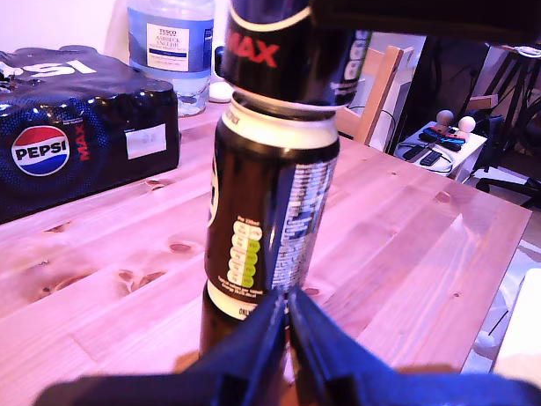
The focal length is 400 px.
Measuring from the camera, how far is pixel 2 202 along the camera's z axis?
42.7 cm

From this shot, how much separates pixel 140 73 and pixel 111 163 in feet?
0.499

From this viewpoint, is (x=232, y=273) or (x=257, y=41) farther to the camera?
(x=232, y=273)

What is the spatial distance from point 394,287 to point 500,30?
34.0 cm

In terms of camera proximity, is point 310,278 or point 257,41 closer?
point 257,41

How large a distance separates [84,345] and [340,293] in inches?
9.74

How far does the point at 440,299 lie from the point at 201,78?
569 millimetres

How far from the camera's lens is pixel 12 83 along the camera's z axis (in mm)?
470

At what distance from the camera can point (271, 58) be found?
0.158 metres

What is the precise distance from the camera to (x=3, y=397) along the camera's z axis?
28.1cm

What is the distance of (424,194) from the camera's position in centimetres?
65.0

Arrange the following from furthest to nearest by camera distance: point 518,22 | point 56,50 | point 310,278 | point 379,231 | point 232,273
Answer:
point 56,50
point 379,231
point 310,278
point 232,273
point 518,22

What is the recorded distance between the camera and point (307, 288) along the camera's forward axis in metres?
0.422

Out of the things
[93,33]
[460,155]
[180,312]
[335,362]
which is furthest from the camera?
[460,155]

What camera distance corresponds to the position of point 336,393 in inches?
2.57

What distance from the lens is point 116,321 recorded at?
0.352m

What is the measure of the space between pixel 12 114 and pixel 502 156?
303.2cm

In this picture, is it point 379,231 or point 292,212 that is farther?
point 379,231

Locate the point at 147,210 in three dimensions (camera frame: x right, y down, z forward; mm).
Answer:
(-155, 9, 502)

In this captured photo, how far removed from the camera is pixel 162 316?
36.3 cm

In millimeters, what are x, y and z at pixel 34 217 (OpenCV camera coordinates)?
(-269, 16, 458)

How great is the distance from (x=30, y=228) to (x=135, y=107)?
0.620ft

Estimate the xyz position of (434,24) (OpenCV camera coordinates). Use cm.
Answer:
(6.2, -6.8, 15.3)
